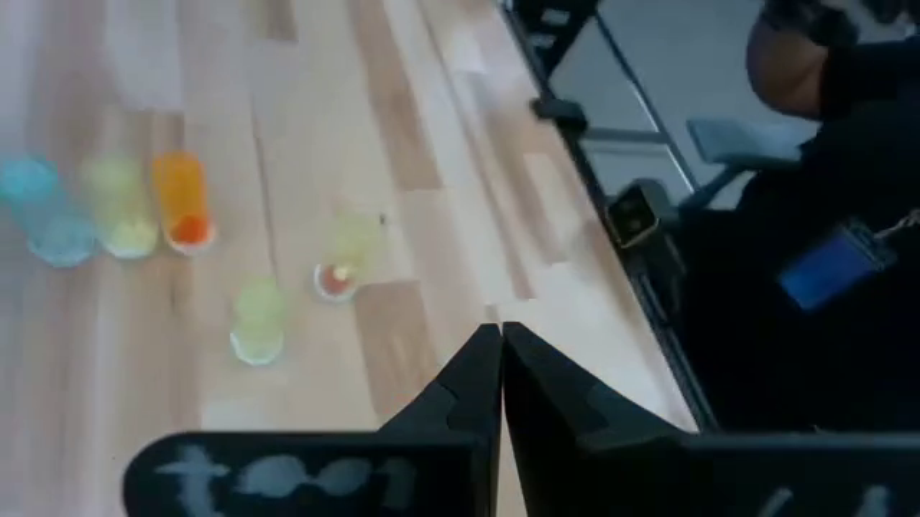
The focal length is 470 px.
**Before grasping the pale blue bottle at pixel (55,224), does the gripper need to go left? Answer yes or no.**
Yes.

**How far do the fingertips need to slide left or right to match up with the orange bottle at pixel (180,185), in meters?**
0.149m to the left.

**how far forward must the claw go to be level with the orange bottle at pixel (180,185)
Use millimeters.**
128mm.

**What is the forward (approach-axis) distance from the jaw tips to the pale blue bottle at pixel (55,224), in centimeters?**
11.9cm.

